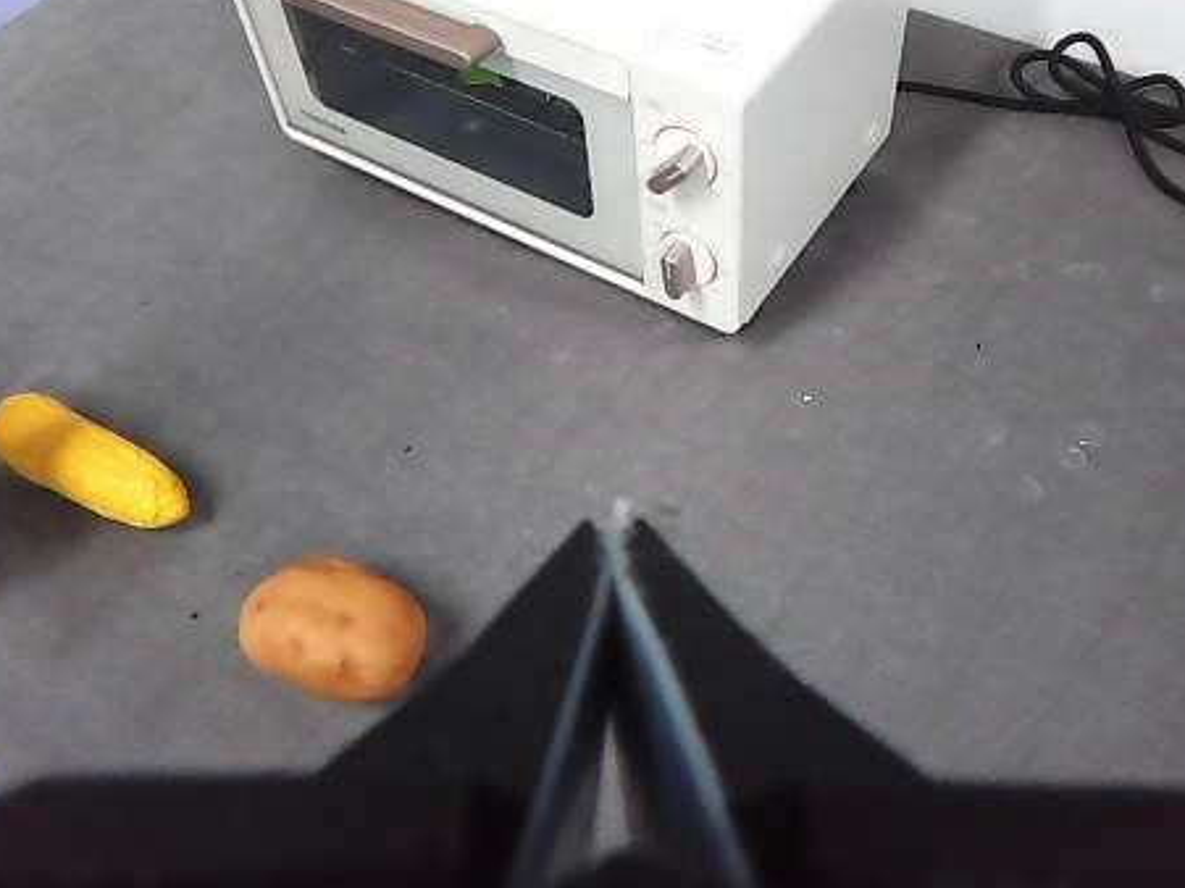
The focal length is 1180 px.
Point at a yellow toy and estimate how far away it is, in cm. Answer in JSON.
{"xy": [85, 458], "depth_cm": 63.6}
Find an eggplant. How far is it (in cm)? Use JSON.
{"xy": [476, 74], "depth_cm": 64.9}
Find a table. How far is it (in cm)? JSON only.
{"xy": [1018, 426], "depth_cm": 66.3}
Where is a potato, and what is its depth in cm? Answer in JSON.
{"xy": [337, 629], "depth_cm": 54.7}
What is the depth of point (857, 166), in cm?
75.4
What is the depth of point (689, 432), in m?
0.672
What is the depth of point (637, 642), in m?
0.104
